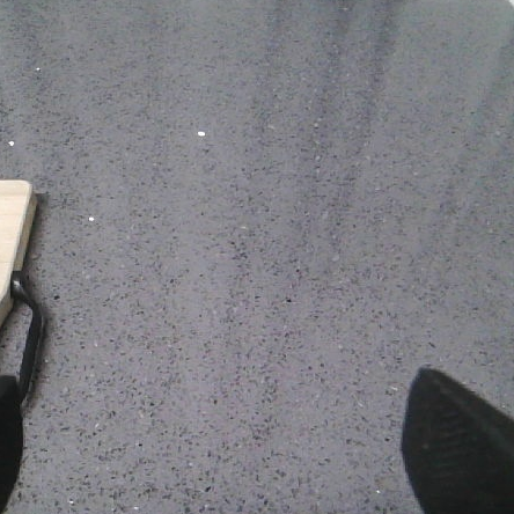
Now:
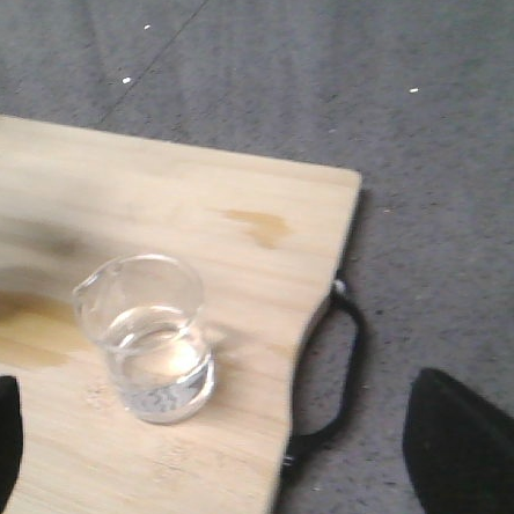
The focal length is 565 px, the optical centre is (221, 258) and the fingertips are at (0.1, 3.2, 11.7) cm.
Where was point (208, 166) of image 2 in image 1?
out of view
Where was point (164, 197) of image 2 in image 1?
out of view
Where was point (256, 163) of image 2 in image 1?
out of view
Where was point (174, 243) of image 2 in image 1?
out of view
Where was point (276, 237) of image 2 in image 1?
out of view
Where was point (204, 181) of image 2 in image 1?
out of view
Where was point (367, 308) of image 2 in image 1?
[47, 296]
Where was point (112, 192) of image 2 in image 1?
out of view
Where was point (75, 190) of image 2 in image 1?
out of view
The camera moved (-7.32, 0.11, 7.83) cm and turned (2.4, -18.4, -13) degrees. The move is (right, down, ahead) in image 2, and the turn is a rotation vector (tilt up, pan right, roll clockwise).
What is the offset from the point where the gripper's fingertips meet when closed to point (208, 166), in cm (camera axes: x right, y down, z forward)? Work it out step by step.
In image 1: out of view, so can't triangulate
Estimated depth ≈ 36.5 cm
Right of the camera = (x − centre x) × depth ÷ focal length = (208 − 221) × 36.5 ÷ 565 = -0.8 cm
Down from the camera = (y − centre y) × depth ÷ focal length = (166 − 258) × 36.5 ÷ 565 = -5.9 cm
Offset = (right, down, depth) − fingertips = (-0.8, -5.9, 36.5) − (0.1, 3.2, 11.7) = (-0.9, -9.1, 24.8) cm
Between the fingers? no
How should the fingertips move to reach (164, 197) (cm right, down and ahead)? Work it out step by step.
In image 1: out of view, so can't triangulate
Estimated depth ≈ 34.7 cm
Right of the camera = (x − centre x) × depth ÷ focal length = (164 − 221) × 34.7 ÷ 565 = -3.5 cm
Down from the camera = (y − centre y) × depth ÷ focal length = (197 − 258) × 34.7 ÷ 565 = -3.7 cm
Offset = (right, down, depth) − fingertips = (-3.5, -3.7, 34.7) − (0.1, 3.2, 11.7) = (-3.6, -6.9, 23.0) cm
Between the fingers? no
